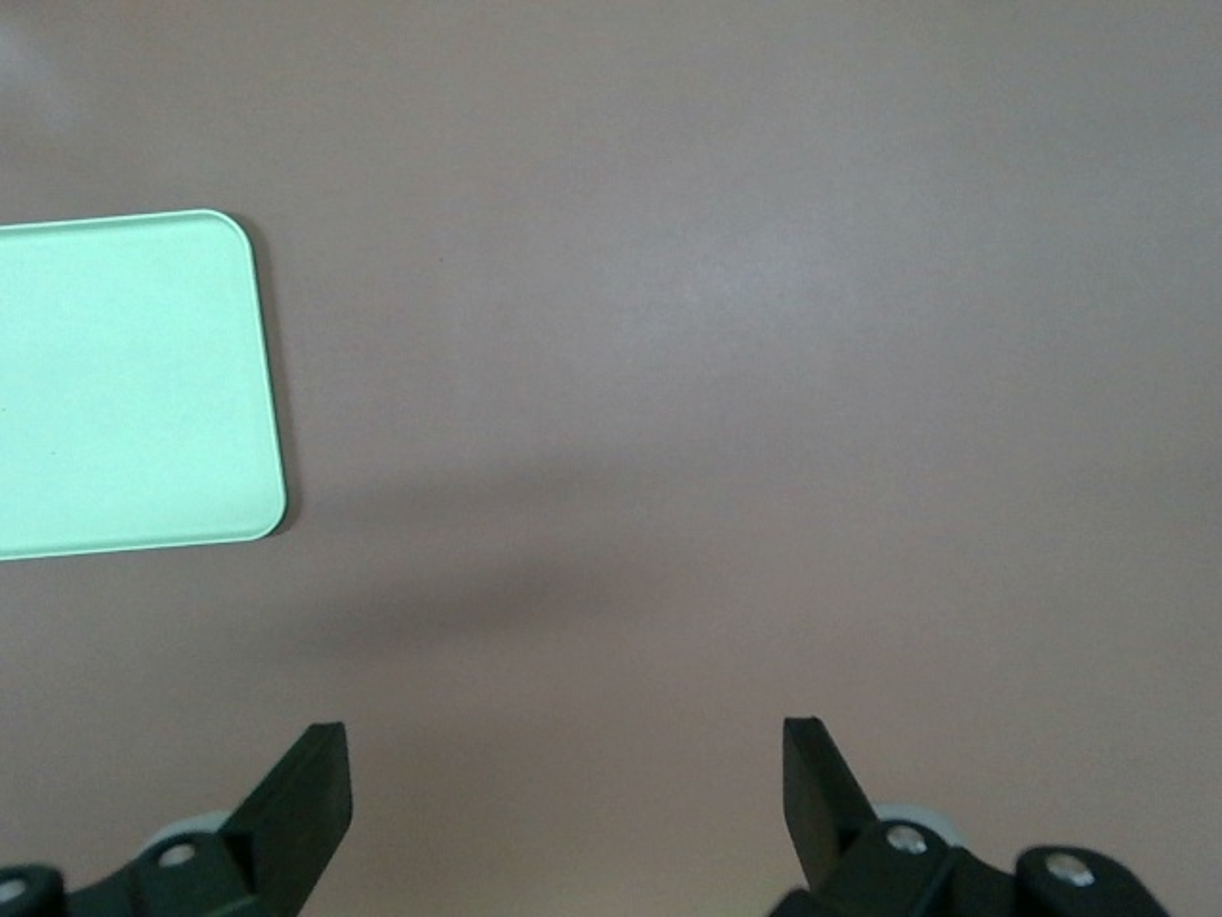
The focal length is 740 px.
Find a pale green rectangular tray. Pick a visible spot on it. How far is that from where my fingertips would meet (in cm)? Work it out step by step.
Where the fingertips would meet: pixel (567, 730), depth ≈ 16.4 cm
Pale green rectangular tray: pixel (138, 415), depth ≈ 60.2 cm
Ahead = object depth − fingertip depth = 60.2 − 16.4 = 43.8 cm
Right of the fingertips ≈ -38.1 cm
Down from the fingertips ≈ -9.8 cm
Straight-line distance = √(ahead² + right² + down²) = √(43.8² + (-38.1)² + (-9.8)²) = 58.9 cm
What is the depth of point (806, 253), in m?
0.58
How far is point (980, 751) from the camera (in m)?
0.64
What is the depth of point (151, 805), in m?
0.65
